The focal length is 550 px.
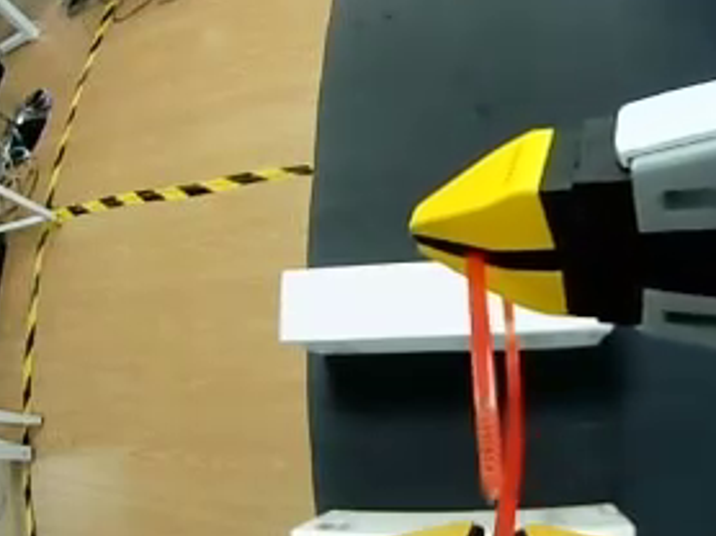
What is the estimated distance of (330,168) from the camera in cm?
62.7

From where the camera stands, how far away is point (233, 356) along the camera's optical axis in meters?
1.477

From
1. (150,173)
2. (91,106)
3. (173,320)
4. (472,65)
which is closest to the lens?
(472,65)

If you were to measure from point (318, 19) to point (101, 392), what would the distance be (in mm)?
1393

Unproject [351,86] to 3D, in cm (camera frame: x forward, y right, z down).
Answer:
(65.3, -1.6, -22.3)

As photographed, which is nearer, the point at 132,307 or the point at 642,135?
the point at 642,135

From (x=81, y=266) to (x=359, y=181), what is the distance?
1.519 m

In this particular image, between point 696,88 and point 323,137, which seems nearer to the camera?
point 696,88

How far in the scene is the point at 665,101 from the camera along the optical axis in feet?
0.344

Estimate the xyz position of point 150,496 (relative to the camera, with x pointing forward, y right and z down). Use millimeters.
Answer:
(1459, -659, 651)

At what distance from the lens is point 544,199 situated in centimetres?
12.1

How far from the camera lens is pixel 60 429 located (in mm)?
1630

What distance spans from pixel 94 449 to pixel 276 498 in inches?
27.30

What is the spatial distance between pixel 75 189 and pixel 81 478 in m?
1.010

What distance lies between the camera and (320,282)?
18.45 inches

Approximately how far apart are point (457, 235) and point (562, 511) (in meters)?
0.407

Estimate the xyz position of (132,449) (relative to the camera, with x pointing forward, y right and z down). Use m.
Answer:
(1.514, -0.720, 0.527)

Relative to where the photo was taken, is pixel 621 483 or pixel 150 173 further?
pixel 150 173

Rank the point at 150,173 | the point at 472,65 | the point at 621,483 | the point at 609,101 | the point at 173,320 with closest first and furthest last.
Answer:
the point at 621,483
the point at 609,101
the point at 472,65
the point at 173,320
the point at 150,173

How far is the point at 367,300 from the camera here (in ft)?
1.484

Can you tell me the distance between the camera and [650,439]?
0.447m

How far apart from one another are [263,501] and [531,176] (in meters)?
1.409

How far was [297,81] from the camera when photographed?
1.671m
